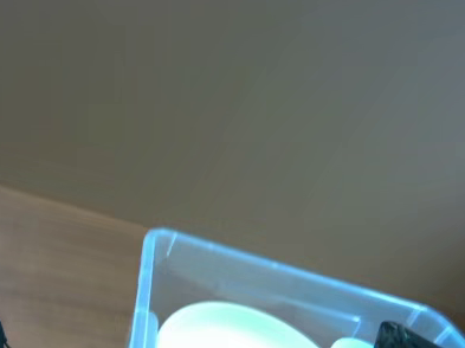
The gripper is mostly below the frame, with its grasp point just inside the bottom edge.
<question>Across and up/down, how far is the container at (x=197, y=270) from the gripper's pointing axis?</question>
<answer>Right 0.5 centimeters, down 18.3 centimeters.</answer>
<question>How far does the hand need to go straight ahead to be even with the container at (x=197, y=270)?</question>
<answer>28.3 centimeters.</answer>
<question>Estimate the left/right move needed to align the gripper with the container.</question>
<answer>Right 0.5 centimeters.</answer>
